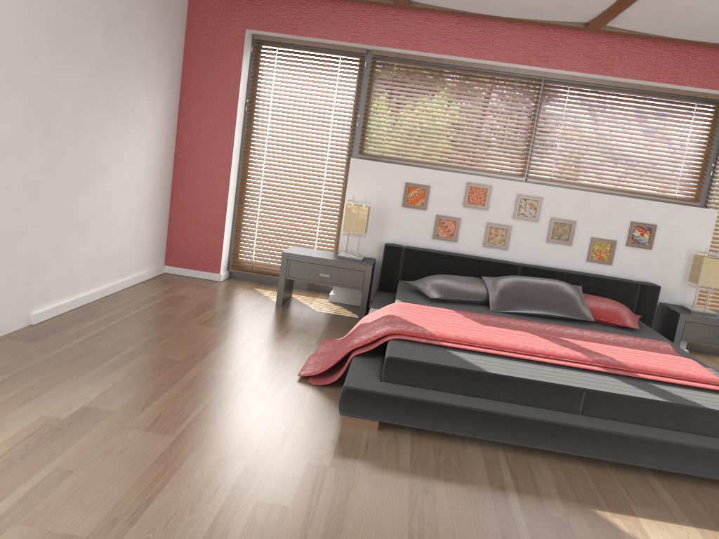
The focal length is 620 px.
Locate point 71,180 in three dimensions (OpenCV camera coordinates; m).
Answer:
(-1.74, -0.54, 3.76)

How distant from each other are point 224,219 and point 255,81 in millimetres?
1207

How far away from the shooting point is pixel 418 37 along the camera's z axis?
16.2 feet

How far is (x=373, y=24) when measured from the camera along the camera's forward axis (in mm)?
4952

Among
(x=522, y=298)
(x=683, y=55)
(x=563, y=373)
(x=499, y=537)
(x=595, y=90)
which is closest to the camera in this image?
(x=499, y=537)

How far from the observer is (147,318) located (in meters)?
3.99

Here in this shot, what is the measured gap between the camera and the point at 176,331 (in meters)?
3.82

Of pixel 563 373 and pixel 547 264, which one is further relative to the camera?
pixel 547 264

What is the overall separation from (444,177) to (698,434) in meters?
2.77

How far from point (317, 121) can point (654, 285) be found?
9.87 ft

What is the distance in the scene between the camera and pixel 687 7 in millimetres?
3691

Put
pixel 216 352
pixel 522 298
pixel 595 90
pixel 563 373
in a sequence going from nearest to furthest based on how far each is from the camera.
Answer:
1. pixel 563 373
2. pixel 216 352
3. pixel 522 298
4. pixel 595 90

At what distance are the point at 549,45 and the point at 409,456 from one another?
3622 mm

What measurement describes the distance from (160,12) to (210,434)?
11.2 ft

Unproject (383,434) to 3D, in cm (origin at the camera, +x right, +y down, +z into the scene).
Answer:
(10, 74, 277)

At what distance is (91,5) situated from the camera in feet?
12.1

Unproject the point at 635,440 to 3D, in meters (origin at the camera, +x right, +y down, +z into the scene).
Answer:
(1.19, 0.74, 2.68)

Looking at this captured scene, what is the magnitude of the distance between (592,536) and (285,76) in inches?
168

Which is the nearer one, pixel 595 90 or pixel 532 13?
pixel 532 13

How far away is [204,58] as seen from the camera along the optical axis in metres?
5.12

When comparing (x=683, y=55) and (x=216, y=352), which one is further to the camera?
(x=683, y=55)

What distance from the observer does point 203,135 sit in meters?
5.22

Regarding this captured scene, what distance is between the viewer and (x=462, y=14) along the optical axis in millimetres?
4656
